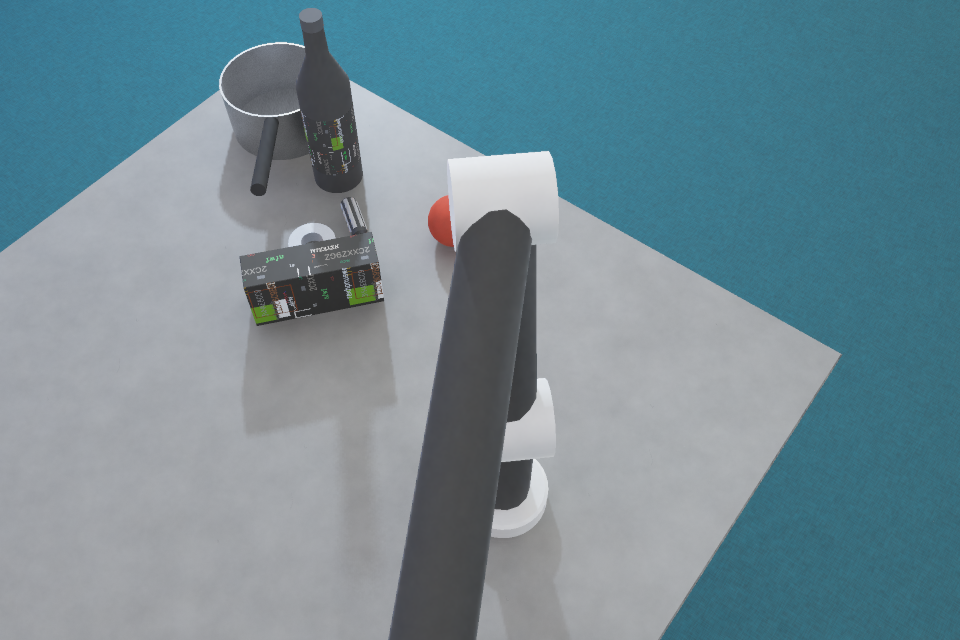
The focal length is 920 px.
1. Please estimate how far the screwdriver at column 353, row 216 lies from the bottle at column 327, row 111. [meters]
0.16
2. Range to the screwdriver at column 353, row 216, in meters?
1.37
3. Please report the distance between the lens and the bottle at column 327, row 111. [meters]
1.29
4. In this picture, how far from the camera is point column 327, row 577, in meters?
1.09
